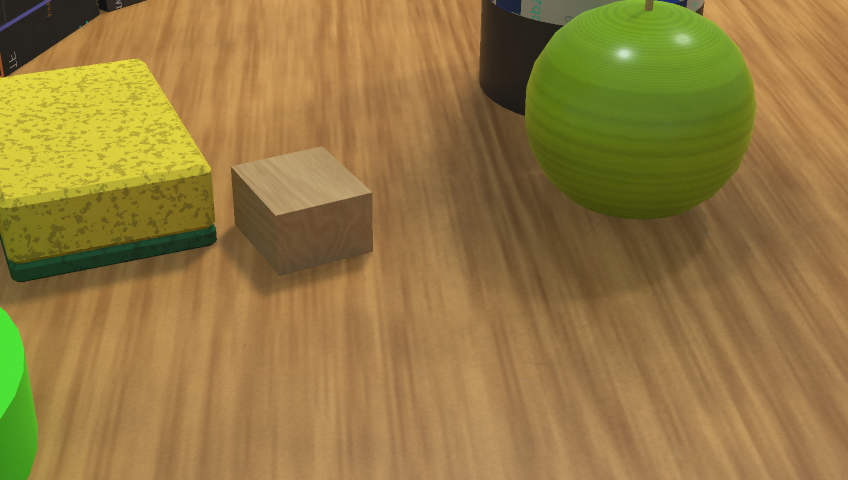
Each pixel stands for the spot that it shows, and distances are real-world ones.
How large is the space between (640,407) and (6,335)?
0.165 m

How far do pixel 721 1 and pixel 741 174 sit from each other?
7.35 inches

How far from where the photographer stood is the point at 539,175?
45.6cm

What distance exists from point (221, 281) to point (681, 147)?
0.479 ft

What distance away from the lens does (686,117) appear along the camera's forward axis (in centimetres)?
38.6

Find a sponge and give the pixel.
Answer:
[97,171]

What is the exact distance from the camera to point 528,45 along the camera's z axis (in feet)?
1.594

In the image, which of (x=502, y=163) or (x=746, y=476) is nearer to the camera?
(x=746, y=476)

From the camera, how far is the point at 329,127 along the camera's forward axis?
489 mm

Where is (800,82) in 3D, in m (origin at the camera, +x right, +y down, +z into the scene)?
(0.157, -0.065, 0.533)

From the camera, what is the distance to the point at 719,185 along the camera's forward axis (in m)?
0.409

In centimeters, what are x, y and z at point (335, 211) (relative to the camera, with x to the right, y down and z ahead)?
(-2.7, -0.9, 39.4)

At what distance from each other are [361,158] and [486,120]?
5.8cm

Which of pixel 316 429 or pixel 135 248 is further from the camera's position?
pixel 135 248

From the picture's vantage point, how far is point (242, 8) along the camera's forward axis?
1.978 feet

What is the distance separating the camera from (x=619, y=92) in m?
0.387

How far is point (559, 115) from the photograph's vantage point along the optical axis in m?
0.399

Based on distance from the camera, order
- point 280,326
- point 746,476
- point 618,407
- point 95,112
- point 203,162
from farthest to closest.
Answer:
point 95,112, point 203,162, point 280,326, point 618,407, point 746,476
